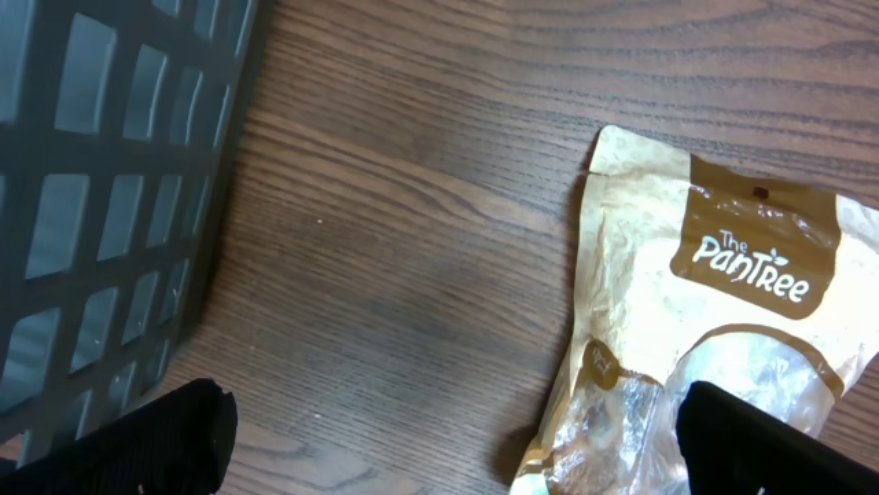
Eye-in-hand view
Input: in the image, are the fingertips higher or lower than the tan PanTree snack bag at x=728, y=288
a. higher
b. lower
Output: b.
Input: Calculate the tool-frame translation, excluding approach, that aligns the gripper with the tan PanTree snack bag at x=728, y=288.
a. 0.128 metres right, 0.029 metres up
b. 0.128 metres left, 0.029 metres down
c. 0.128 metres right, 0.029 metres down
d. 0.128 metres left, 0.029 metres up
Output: c.
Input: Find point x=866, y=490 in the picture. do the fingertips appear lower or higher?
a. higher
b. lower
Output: a.
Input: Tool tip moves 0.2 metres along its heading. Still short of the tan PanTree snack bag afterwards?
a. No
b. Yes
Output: a.
